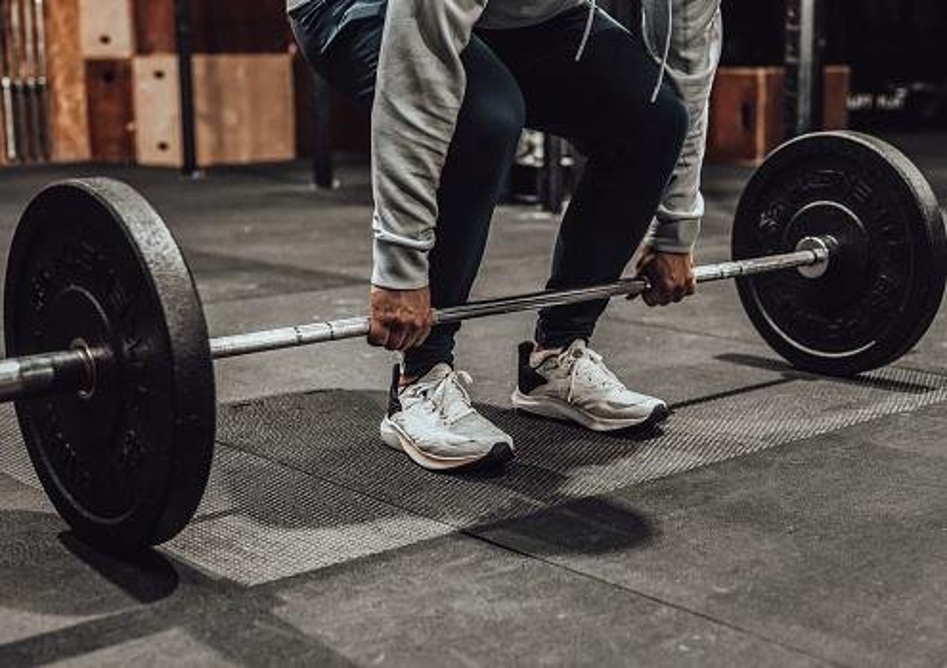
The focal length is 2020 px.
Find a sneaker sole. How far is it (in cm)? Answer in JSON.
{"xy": [582, 416], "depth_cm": 334.6}
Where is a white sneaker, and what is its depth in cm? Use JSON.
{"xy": [580, 391], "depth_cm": 332.9}
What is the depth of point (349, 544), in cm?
281.9
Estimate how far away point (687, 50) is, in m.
3.318
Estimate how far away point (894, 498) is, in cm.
296.9
